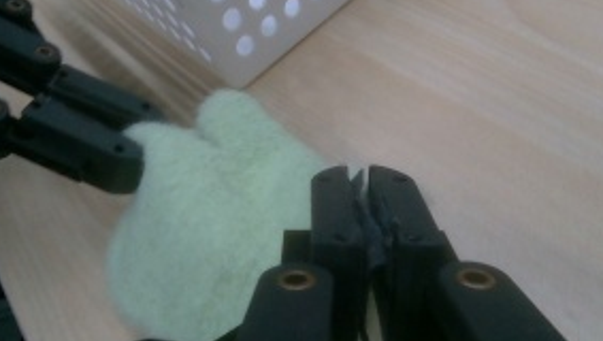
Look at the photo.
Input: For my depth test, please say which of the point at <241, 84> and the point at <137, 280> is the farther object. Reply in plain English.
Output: Of the point at <241, 84> and the point at <137, 280>, the one with the larger depth is the point at <241, 84>.
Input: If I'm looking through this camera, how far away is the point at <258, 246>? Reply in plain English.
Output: The distance between the camera and the point at <258, 246> comes out to 0.104m.
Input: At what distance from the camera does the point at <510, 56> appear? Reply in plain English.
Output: From where the picture was taken, the point at <510, 56> is about 0.193m away.
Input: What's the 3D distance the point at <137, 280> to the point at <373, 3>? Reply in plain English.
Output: The actual distance between the point at <137, 280> and the point at <373, 3> is close to 0.181m.
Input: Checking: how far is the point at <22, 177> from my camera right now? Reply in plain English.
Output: The point at <22, 177> sits 0.246m from the camera.
